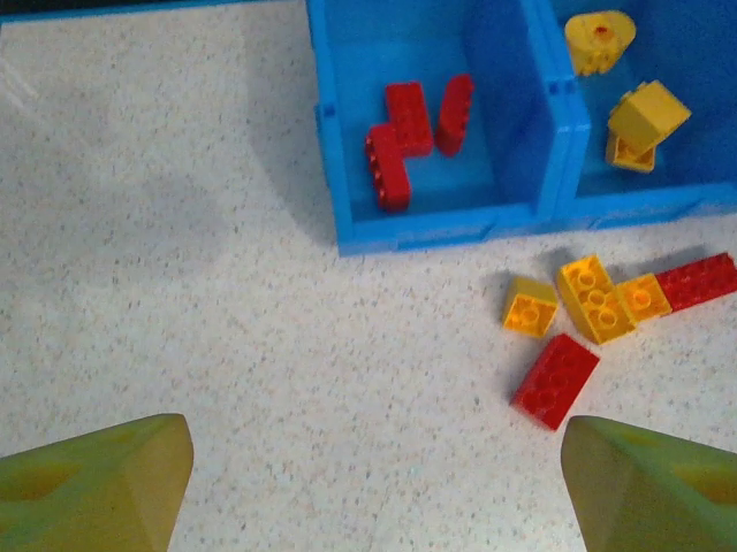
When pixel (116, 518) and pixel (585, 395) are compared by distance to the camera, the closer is pixel (116, 518).
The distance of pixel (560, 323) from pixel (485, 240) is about 89 millimeters.
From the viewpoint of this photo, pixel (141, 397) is 331 millimeters away.
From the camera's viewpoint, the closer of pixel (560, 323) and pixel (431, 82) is pixel (560, 323).
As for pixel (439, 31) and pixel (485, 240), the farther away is pixel (439, 31).
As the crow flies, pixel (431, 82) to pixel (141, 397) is 361 millimeters.
